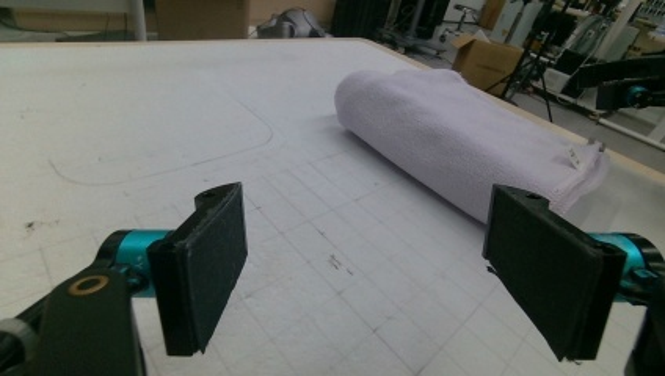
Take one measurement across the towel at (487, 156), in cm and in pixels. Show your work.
Actual span ≈ 18.5 cm
Endpoints: (341, 84), (575, 200)
Span in the image = √((575 − 341)² + (200 − 84)²) = 261 px
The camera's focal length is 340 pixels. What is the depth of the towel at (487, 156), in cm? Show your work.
Distance from the camera = focal length × actual span / span in the image = 340 × 18.5 / 261 = 24.1 cm
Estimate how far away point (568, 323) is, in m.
0.067
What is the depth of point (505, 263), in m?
0.090
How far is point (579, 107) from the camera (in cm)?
289.6
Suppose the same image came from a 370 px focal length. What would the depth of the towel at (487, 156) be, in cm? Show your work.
Distance from the camera = focal length × actual span / span in the image = 370 × 18.5 / 261 = 26.2 cm
